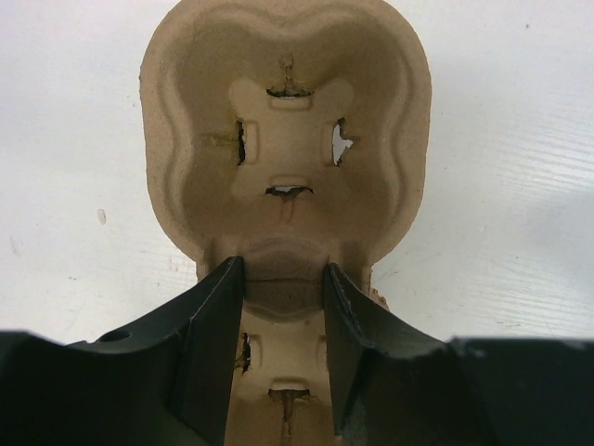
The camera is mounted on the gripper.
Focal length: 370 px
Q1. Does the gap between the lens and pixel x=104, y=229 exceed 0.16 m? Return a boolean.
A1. true

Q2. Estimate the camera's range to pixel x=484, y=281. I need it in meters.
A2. 0.226 m

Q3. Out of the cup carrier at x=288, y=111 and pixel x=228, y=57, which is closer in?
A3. pixel x=228, y=57

